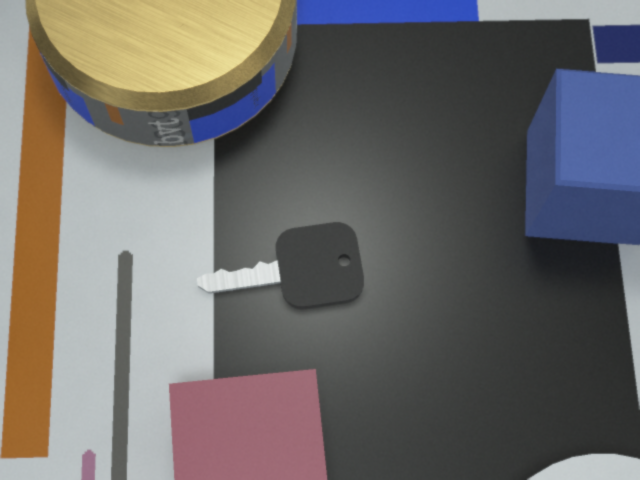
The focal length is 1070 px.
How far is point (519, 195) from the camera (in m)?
0.349
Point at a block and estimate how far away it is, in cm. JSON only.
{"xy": [585, 159], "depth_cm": 30.4}
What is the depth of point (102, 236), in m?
0.343
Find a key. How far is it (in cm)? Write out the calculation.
Location: (303, 268)
Endpoints: (197, 282), (360, 259)
Size in pixels = √((360 − 197)² + (282 − 259)²) = 165 px
Real size ≈ 5.2 cm
Distance from the camera = focal length × real size / size in pixels = 1070 × 5.2 / 165 = 33.7 cm
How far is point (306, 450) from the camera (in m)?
0.294
